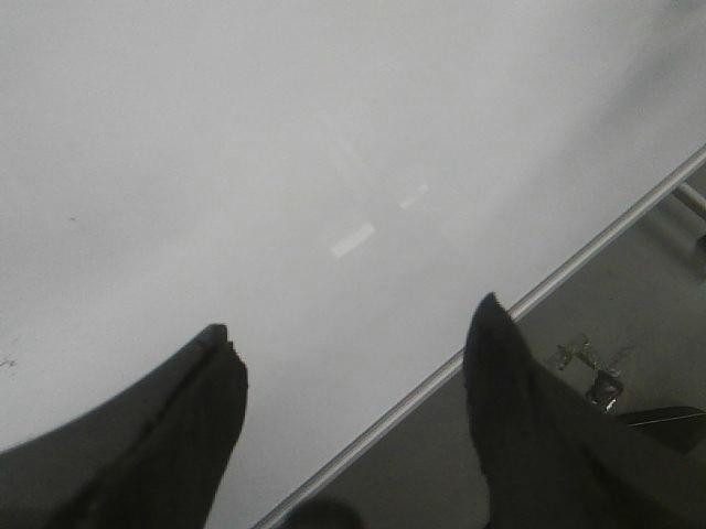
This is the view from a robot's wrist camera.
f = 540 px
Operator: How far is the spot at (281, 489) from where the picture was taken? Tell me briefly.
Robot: It's about 40.1 centimetres away.
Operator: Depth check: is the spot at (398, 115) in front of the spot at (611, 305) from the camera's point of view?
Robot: Yep.
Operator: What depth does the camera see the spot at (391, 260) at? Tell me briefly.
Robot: Looks like 36.6 centimetres.
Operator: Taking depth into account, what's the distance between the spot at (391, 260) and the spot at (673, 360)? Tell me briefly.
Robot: I get 96.1 centimetres.
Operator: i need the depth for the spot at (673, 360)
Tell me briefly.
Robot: Roughly 107.8 centimetres from the viewpoint.
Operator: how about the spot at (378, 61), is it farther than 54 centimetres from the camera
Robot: Nope.
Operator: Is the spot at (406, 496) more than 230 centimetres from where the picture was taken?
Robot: Nope.
